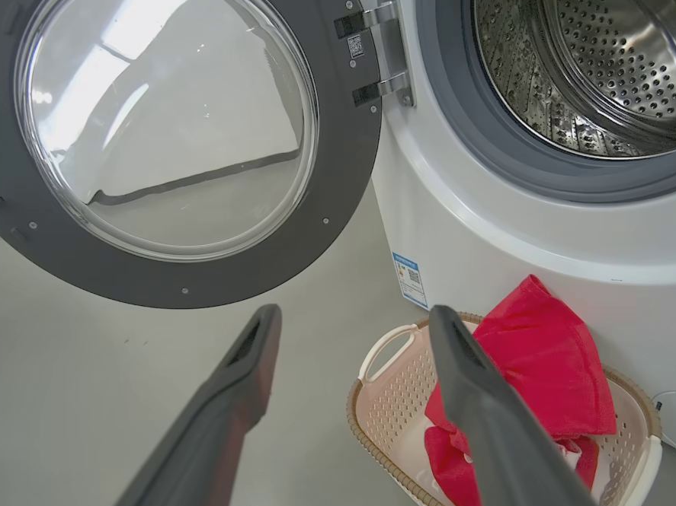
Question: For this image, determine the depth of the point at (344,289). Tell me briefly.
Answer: Roughly 32.9 inches.

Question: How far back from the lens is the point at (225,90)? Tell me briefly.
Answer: Around 15.4 inches.

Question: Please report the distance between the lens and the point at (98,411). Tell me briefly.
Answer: About 29.3 inches.

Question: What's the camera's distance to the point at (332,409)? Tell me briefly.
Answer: Close to 23.3 inches.

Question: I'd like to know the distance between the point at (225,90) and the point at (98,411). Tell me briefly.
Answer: 27.8 inches or so.

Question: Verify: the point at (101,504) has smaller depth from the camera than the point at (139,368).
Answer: Yes

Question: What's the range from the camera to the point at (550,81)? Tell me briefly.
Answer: 22.5 inches or so.

